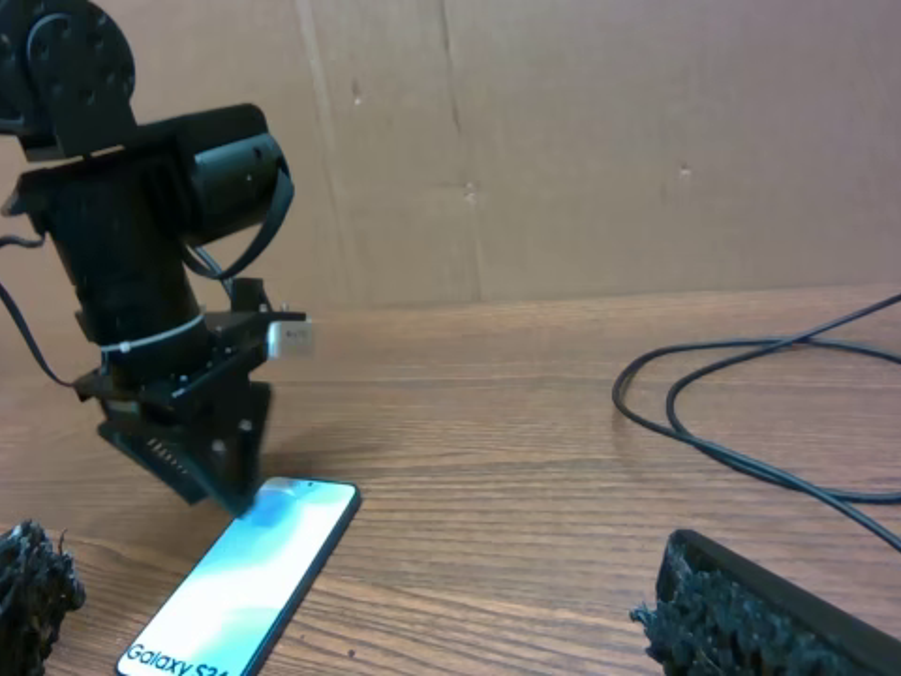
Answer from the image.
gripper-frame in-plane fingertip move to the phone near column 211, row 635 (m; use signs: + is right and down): (-0.084, 0.208)
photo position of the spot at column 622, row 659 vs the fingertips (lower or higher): lower
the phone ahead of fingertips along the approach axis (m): 0.155
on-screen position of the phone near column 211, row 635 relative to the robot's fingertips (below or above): below
